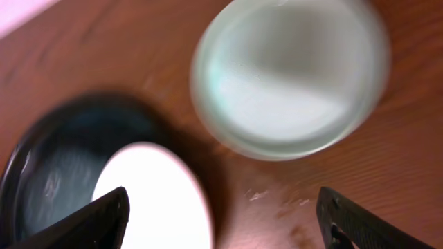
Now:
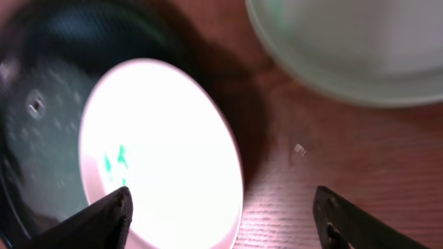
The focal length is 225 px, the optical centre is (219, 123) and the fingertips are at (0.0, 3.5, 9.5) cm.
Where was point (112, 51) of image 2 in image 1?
[114, 140]
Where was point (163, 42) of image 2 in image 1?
[149, 131]
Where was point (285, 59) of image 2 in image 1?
[226, 137]
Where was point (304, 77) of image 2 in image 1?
[239, 147]
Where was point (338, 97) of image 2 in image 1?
[266, 156]
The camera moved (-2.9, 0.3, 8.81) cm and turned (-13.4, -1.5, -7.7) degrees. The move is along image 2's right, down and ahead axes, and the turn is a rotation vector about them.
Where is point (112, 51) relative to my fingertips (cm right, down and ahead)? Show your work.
In image 1: (114, 140)
Lens distortion: small
Without the rotation = (114, 140) rotated by (13.4, 1.5, 7.7) degrees = (122, 73)
Shift in y = 73 − 51 = 22 px
Pixels from centre = 73 − 123 = -50 px
Depth = (focal length × move down − pixels from centre × move ahead) ÷ shift = (225 × 0.3 − (-50) × 8.81) ÷ 22 = (67.5 − (-440.5)) ÷ 22 = 508 ÷ 22 = 23.1 cm
Right of the camera ≈ -11.1 cm
Down from the camera ≈ -7.5 cm
From the fingertips = (right, down, depth) − fingertips = (-11.1, -7.5, 23.1) − (0.0, 3.5, 9.5) = (-11.1, -11.0, 13.6) cm
If I closed now, would that point be between the fingertips? no
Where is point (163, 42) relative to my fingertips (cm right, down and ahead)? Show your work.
In image 1: (149, 131)
Lens distortion: small
Without the rotation = (149, 131) rotated by (13.4, 1.5, 7.7) degrees = (157, 69)
Shift in y = 69 − 42 = 27 px
Pixels from centre = 69 − 123 = -54 px
Depth = (focal length × move down − pixels from centre × move ahead) ÷ shift = (225 × 0.3 − (-54) × 8.81) ÷ 27 = (67.5 − (-475.74)) ÷ 27 = 543.24 ÷ 27 = 20.1 cm
Right of the camera = (x − centre x) × depth ÷ focal length = (163 − 219) × 20.1 ÷ 225 = -5.0 cm
Down from the camera = (y − centre y) × depth ÷ focal length = (42 − 123) × 20.1 ÷ 225 = -7.2 cm
From the fingertips = (right, down, depth) − fingertips = (-5.0, -7.2, 20.1) − (0.0, 3.5, 9.5) = (-5.0, -10.7, 10.6) cm
If I closed now, would that point be between the fingertips? no
